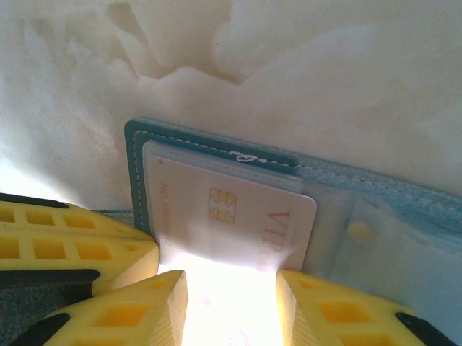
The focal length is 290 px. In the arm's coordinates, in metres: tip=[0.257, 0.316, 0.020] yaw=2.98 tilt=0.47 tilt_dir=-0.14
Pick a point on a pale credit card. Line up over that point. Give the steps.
Pale credit card: pixel (224, 209)
Going straight down, the gripper lands at: (240, 270)
Gap right in the picture ~ -0.006 m
Gap up in the picture ~ 0.023 m
Picture right, in the arm's axes = (cos(yaw), sin(yaw)) = (cos(2.98), sin(2.98)) = (-0.987, 0.161)
Picture up, in the arm's axes = (-sin(yaw), cos(yaw)) = (-0.161, -0.987)
Move = gap right * picture right + gap up * picture up = -0.006 * (-0.987, 0.161) + 0.023 * (-0.161, -0.987) = (0.002, -0.024) m
New position = tip + move = (0.257, 0.316) + (0.002, -0.024) = (0.259, 0.292) m
Length of the move = sqrt(0.002**2 + (-0.024)**2) = 0.024 m
Lined up before moving (within 0.02 m)? 0.024 >= 0.02, so no
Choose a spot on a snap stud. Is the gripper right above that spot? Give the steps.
Snap stud: pixel (359, 231)
Going straight down, the gripper lands at: (240, 270)
Gap right in the picture ~ 0.033 m
Gap up in the picture ~ 0.026 m
Picture right, in the arm's axes = (cos(yaw), sin(yaw)) = (cos(2.98), sin(2.98)) = (-0.987, 0.161)
Picture up, in the arm's axes = (-sin(yaw), cos(yaw)) = (-0.161, -0.987)
Move = gap right * picture right + gap up * picture up = 0.033 * (-0.987, 0.161) + 0.026 * (-0.161, -0.987) = (-0.037, -0.020) m
New position = tip + move = (0.257, 0.316) + (-0.037, -0.020) = (0.220, 0.296) m
Length of the move = sqrt((-0.037)**2 + (-0.020)**2) = 0.042 m
Lined up (within 0.02 m)? 0.042 >= 0.02, so no
